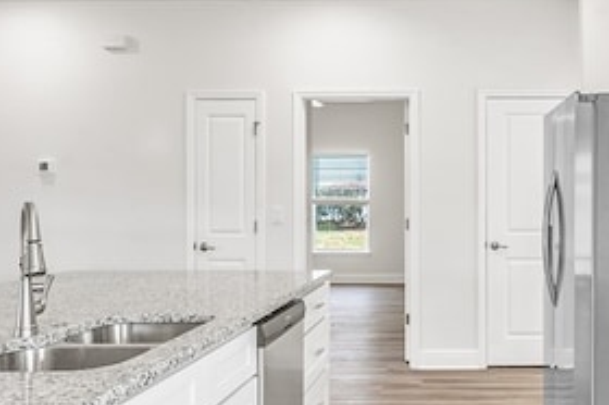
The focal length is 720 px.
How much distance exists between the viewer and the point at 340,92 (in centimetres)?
551

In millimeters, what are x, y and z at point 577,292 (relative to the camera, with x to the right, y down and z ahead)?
(1164, 389, 2910)

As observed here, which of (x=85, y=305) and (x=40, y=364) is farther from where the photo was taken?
(x=85, y=305)

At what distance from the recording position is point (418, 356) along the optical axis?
530 cm

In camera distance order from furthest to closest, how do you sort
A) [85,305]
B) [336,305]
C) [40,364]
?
[336,305]
[85,305]
[40,364]

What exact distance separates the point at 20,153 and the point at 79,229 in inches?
29.0

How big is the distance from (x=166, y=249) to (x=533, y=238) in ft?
9.20

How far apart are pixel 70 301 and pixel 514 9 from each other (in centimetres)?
380

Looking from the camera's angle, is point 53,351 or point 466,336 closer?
point 53,351

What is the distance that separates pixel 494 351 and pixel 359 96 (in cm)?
217

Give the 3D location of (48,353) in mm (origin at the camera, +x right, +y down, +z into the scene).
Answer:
(-710, 437, 2266)

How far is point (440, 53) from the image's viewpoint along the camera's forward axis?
5.35 meters

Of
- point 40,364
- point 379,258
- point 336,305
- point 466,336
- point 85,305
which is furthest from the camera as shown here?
point 379,258

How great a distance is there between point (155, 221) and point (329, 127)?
5490mm

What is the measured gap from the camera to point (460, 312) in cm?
526

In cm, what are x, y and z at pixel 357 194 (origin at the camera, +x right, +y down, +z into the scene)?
(84, -11, 1099)

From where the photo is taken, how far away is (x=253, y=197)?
5672 millimetres

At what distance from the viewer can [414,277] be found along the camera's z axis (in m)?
5.36

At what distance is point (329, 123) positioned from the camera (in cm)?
1098

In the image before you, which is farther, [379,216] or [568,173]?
[379,216]

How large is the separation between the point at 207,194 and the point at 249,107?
74 cm

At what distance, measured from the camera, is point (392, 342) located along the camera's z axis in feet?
20.5

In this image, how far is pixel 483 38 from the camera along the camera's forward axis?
5.27m
